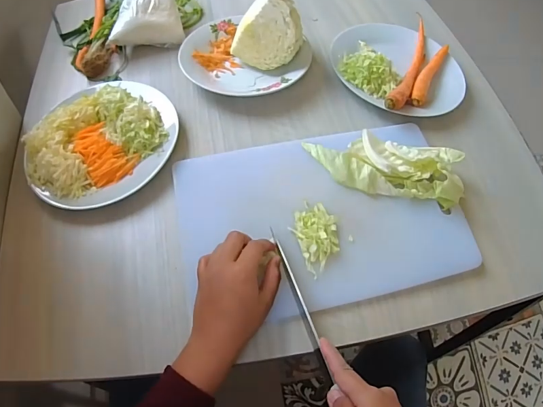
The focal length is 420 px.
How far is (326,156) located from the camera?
1.720ft

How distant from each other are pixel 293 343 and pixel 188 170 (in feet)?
0.828

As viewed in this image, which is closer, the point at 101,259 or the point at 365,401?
the point at 365,401

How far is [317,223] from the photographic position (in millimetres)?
478

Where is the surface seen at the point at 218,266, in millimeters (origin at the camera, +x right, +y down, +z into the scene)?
(-52, 63, 411)

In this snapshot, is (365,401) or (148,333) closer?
(365,401)

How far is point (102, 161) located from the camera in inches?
20.16

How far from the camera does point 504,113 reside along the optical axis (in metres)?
0.607

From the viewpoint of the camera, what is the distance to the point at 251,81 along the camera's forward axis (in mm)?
613

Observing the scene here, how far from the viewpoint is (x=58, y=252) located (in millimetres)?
469

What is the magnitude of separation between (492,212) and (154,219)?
446mm

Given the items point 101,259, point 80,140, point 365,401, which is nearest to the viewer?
point 365,401

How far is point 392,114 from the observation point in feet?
2.003

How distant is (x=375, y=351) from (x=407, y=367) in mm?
65

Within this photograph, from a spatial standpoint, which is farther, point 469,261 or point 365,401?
point 469,261

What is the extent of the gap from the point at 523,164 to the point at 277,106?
1.272 feet

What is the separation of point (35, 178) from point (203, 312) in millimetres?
303

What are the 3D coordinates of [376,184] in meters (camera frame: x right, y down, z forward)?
(0.130, -0.024, 0.508)

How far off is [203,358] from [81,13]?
0.730 meters

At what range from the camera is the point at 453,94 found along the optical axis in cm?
60.0

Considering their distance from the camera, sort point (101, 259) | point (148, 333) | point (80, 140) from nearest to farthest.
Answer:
1. point (148, 333)
2. point (101, 259)
3. point (80, 140)

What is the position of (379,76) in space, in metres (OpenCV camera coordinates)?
(0.162, -0.187, 0.583)

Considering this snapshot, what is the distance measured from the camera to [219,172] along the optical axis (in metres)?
0.525
